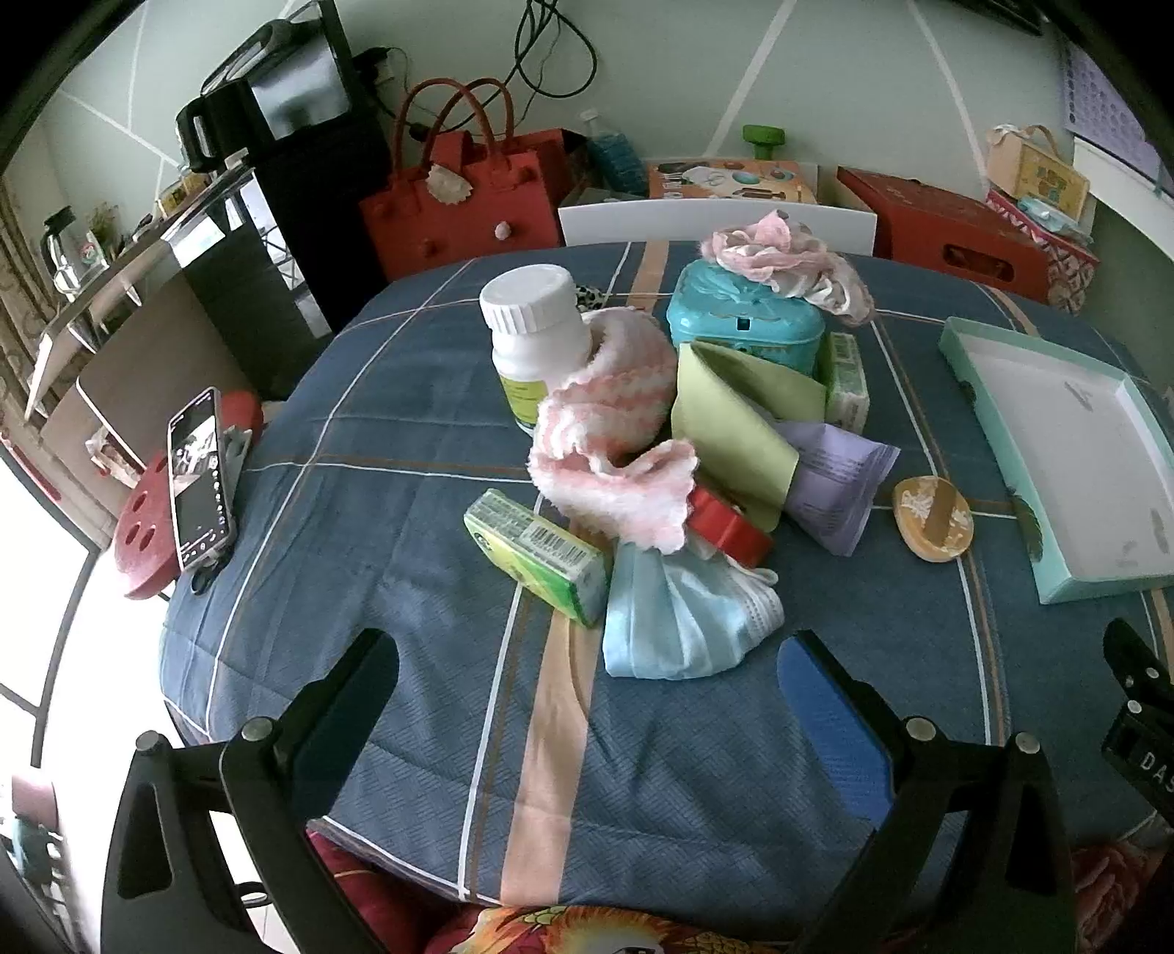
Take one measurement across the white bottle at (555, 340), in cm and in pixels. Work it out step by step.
Real size ≈ 5.7 cm
Opposite edges: (493, 361), (589, 330)
Size in the image = √((589 - 493)² + (361 - 330)²) = 101 px
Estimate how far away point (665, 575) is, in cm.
18.9
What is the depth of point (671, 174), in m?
0.534
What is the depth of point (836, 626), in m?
0.182
